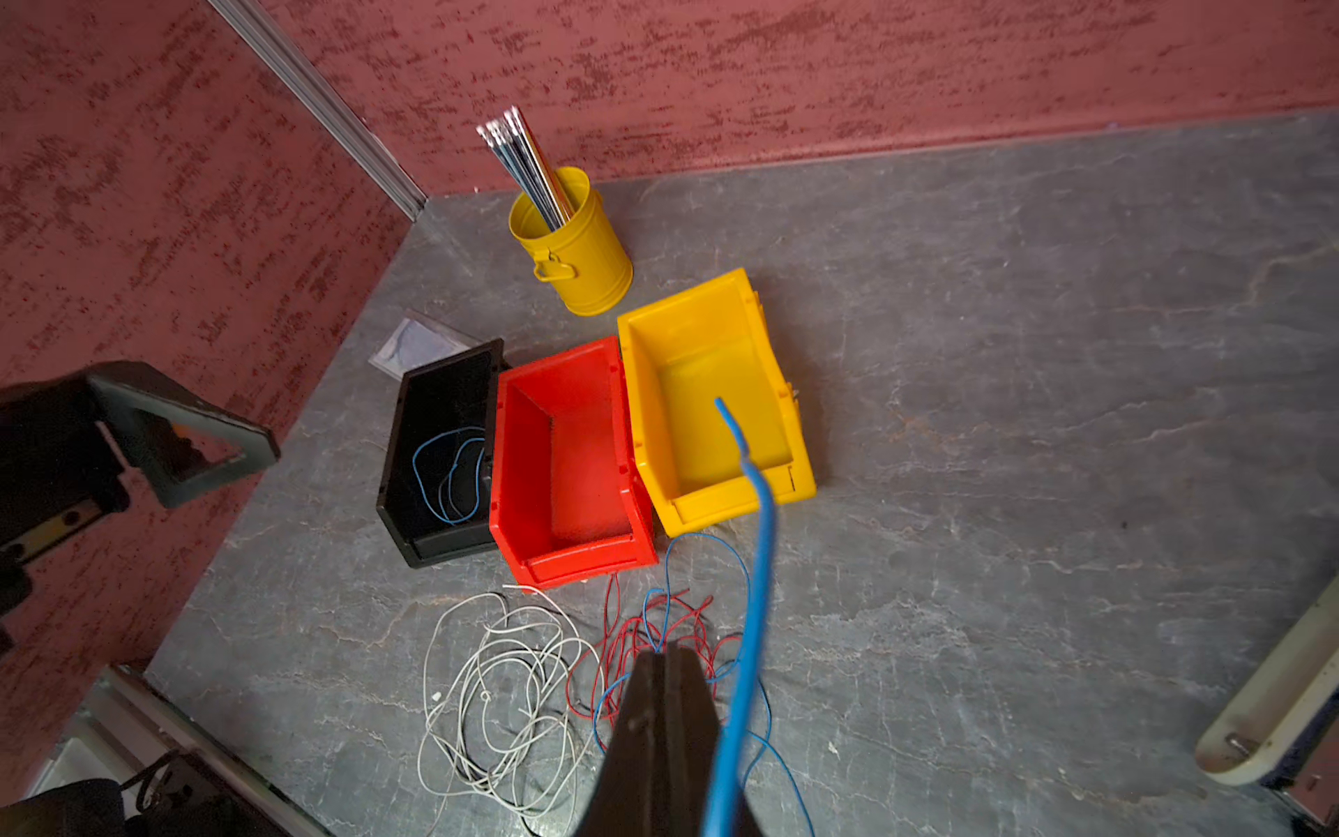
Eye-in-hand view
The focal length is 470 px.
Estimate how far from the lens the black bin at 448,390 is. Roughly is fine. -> From the viewpoint of this photo, the black bin at 448,390 is 51 centimetres away.
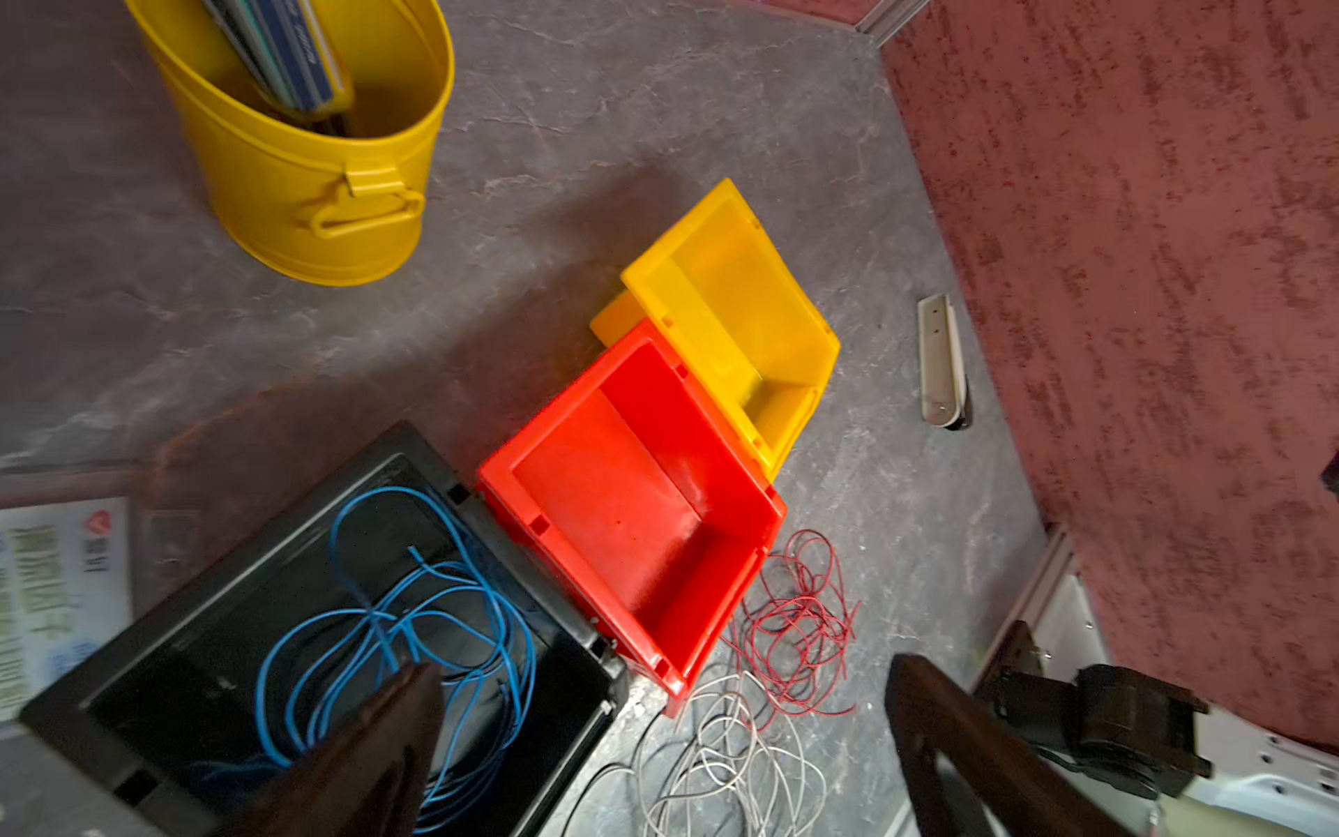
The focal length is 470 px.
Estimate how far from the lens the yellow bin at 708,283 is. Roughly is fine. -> From the viewpoint of this photo, the yellow bin at 708,283 is 37 centimetres away.
